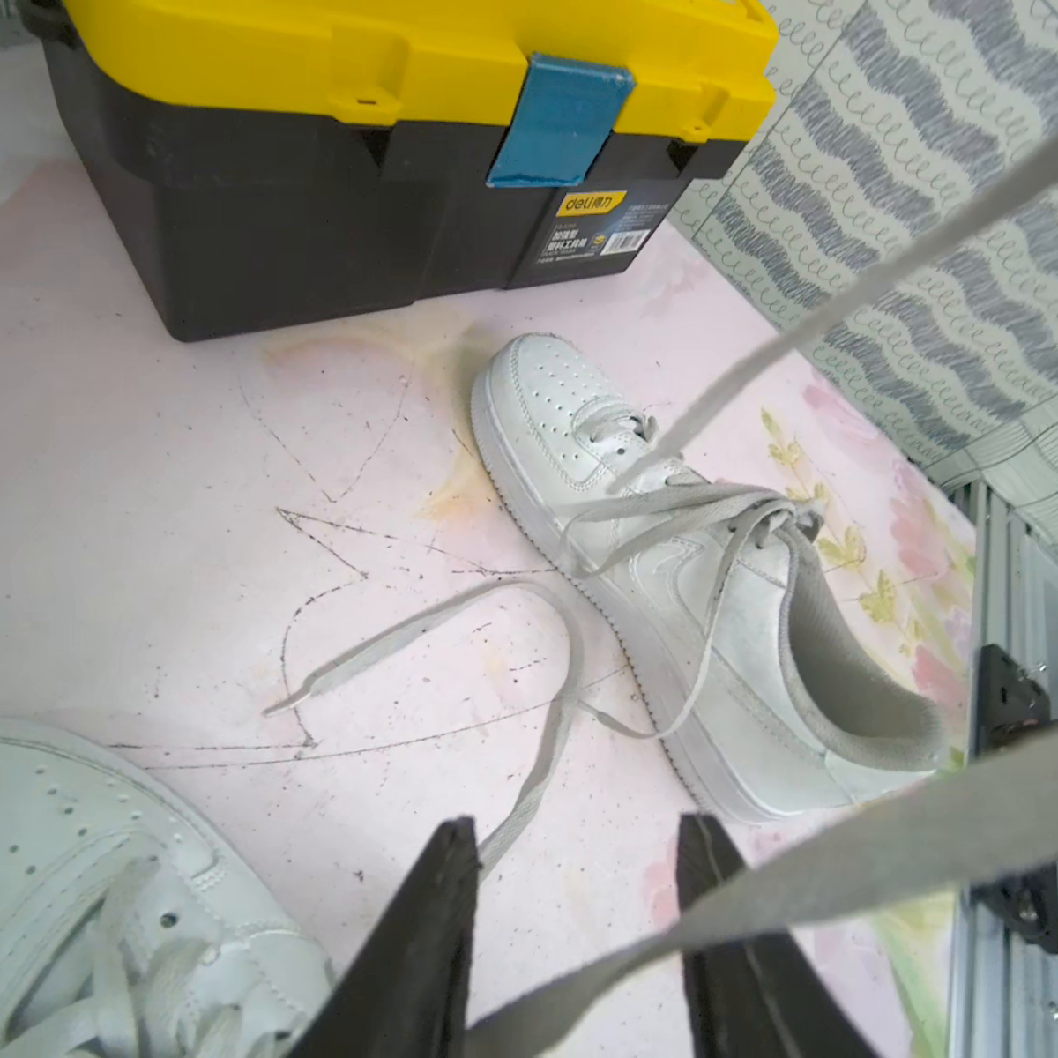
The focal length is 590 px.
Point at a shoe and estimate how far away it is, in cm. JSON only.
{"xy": [785, 718], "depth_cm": 25.4}
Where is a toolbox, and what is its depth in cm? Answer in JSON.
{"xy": [338, 156], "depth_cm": 23.5}
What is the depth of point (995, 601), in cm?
54.5
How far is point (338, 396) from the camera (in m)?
0.314
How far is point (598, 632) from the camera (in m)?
0.330
